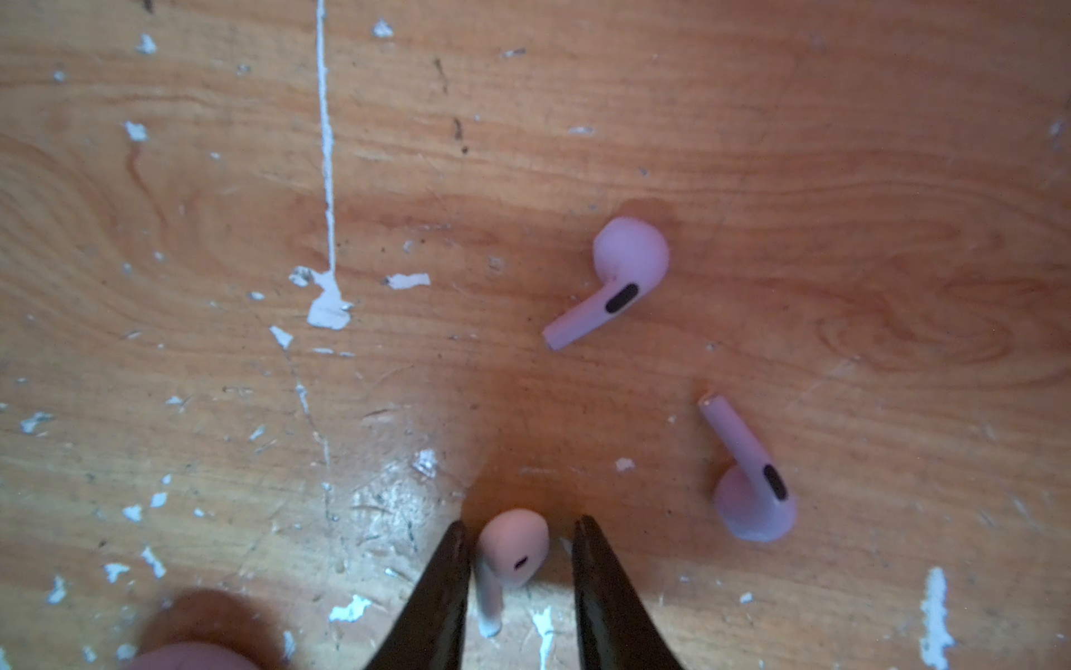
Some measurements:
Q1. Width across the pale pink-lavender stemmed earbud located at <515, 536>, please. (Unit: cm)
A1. 1.3 cm

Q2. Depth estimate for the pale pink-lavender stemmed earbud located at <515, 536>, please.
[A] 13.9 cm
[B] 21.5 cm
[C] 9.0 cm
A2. C

